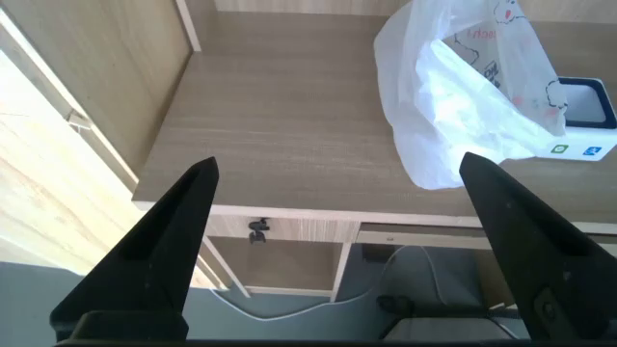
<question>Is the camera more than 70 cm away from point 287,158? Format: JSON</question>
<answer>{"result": false}</answer>
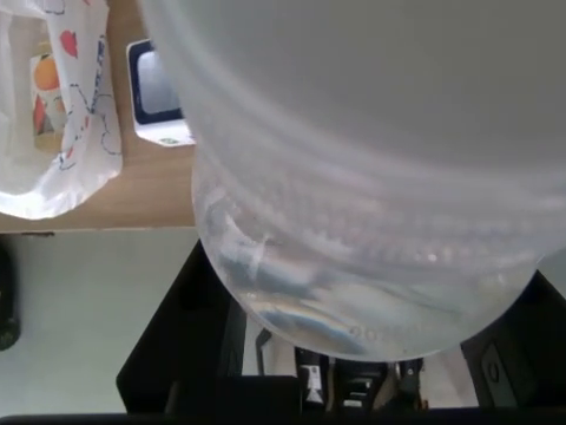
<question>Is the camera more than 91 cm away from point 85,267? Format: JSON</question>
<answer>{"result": true}</answer>
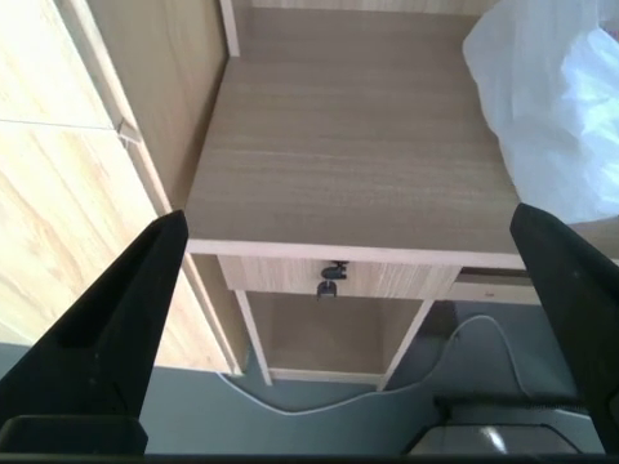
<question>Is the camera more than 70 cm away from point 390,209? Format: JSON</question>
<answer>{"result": false}</answer>
